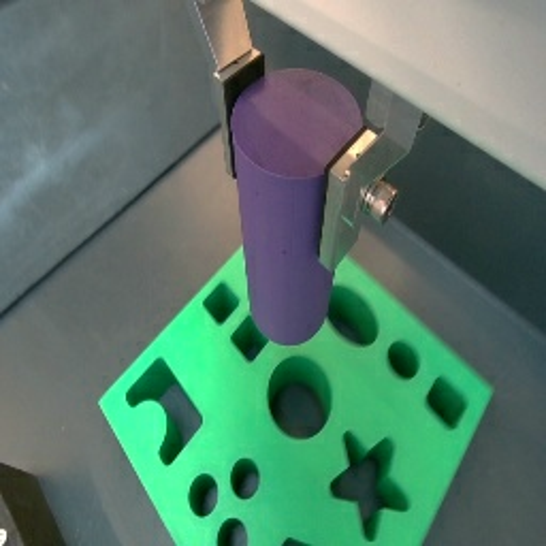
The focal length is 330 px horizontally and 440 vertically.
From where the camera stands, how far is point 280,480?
9.53 inches

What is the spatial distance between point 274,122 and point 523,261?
1.045ft

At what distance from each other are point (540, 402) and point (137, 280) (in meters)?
0.417

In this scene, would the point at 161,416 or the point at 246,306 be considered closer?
the point at 161,416

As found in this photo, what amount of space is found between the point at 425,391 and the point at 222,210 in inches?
10.67

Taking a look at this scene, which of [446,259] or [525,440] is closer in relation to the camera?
[525,440]

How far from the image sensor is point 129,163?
16.67 inches

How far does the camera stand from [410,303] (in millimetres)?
355

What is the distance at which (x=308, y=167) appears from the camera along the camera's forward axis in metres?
0.111

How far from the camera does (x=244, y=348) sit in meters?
0.323

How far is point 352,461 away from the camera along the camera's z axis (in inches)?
10.97

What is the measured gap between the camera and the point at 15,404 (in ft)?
1.056

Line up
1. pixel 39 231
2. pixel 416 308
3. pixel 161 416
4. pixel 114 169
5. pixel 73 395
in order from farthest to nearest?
pixel 114 169
pixel 39 231
pixel 416 308
pixel 73 395
pixel 161 416

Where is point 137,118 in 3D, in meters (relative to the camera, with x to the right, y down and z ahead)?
(-0.168, -0.151, 0.430)

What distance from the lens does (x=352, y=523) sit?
0.229 metres

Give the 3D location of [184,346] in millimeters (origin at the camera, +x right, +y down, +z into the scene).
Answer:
(-72, 48, 290)

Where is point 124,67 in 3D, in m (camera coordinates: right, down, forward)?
(-0.182, -0.198, 0.423)

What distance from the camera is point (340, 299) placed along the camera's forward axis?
0.328 m

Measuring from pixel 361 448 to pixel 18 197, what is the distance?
0.404m

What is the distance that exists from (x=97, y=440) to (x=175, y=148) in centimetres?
28.7

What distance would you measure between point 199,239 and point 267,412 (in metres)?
0.195

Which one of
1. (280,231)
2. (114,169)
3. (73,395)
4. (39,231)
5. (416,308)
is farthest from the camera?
(114,169)

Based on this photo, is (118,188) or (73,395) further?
(118,188)
